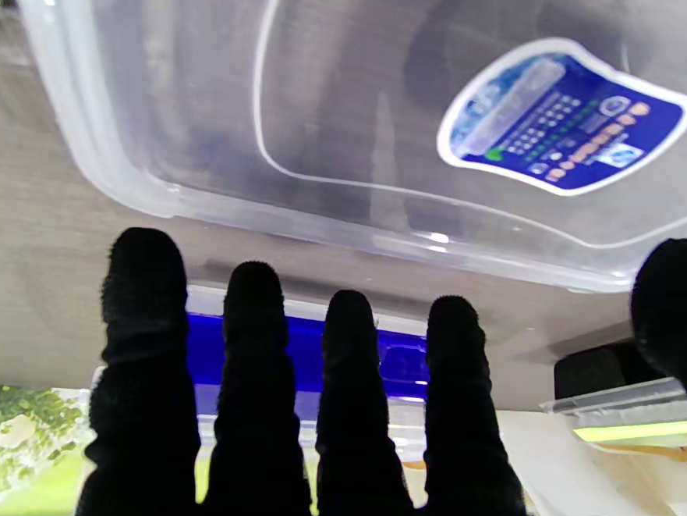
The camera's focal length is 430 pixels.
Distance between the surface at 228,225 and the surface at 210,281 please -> About 4.4 cm
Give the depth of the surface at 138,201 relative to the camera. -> About 13.6 cm
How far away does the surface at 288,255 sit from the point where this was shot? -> About 17.1 cm
